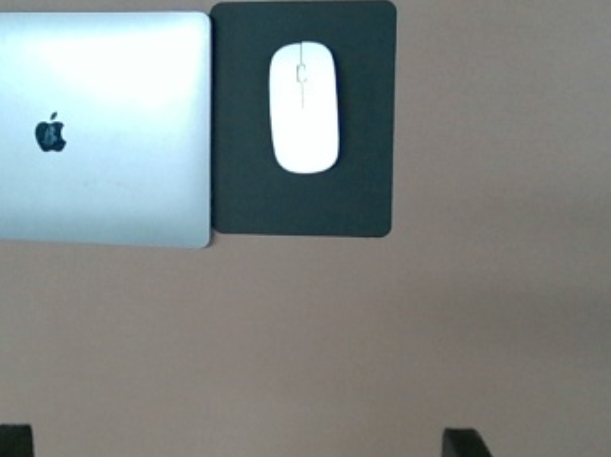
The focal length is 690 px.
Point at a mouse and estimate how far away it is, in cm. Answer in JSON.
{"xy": [304, 106], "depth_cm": 60.0}
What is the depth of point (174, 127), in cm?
62.2
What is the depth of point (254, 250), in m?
0.637
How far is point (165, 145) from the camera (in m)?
0.625
